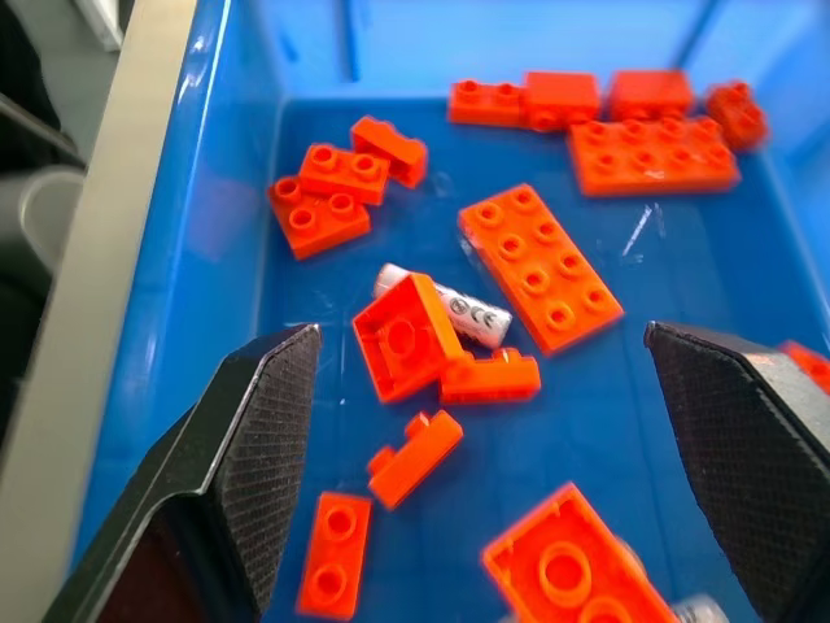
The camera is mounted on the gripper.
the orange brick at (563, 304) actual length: 6 centimetres
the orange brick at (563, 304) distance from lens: 17 centimetres
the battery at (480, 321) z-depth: 17 centimetres
